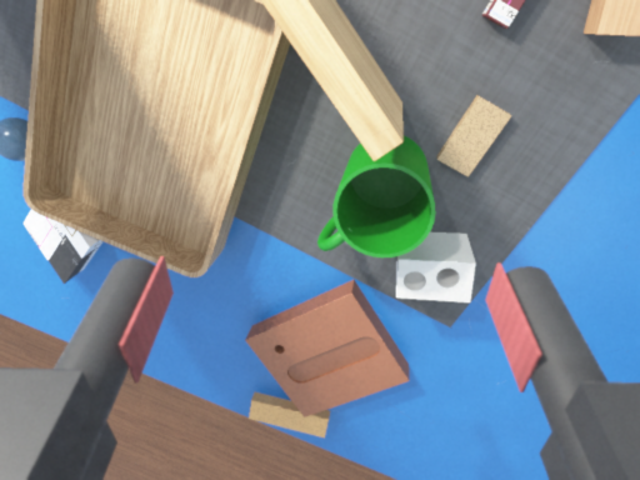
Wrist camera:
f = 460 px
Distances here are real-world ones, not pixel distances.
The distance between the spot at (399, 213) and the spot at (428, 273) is 6.2cm.
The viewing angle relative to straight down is 27°.
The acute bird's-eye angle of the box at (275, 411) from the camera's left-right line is 10°.
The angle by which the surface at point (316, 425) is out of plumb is 90°.
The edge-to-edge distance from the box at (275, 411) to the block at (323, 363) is 0.7cm.
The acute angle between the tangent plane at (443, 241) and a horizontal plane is 90°.
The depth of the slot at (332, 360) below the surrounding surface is 0.4cm.
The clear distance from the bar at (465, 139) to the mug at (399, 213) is 0.9cm.
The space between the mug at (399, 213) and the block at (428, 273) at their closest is 2.3cm.
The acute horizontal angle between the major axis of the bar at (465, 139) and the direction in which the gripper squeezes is 64°.
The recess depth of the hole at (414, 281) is 1.5cm.
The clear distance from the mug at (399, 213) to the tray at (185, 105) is 8.6cm.
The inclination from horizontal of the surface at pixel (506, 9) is 0°.
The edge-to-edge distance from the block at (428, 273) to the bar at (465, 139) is 6.0cm.
